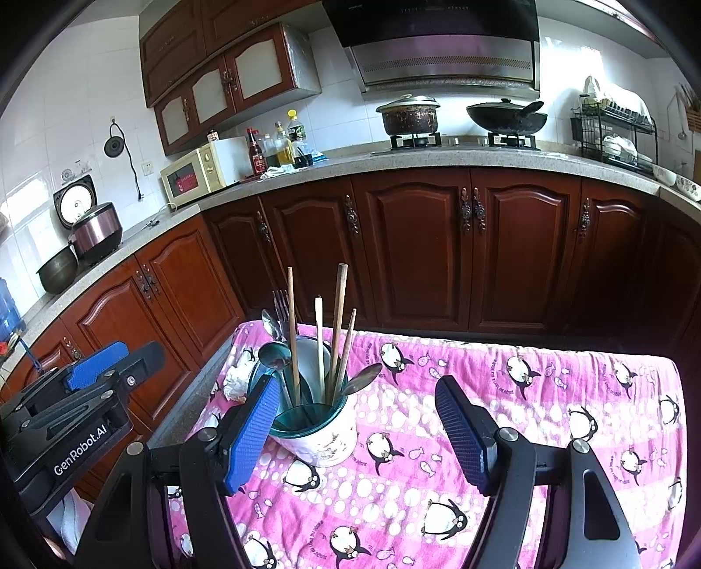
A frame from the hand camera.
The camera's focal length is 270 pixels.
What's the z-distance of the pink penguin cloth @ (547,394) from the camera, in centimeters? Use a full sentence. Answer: The range from the camera to the pink penguin cloth @ (547,394) is 29.3 cm.
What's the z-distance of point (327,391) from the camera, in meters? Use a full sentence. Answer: The distance between the lens and point (327,391) is 0.311 m.
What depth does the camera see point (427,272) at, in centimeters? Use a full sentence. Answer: Point (427,272) sits 97.0 cm from the camera.
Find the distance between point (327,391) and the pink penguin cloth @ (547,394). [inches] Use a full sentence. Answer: The straight-line distance between point (327,391) and the pink penguin cloth @ (547,394) is 11.9 in.
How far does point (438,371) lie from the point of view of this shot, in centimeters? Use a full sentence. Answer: Point (438,371) has a depth from the camera of 36.6 cm.
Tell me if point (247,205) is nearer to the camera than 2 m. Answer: Yes
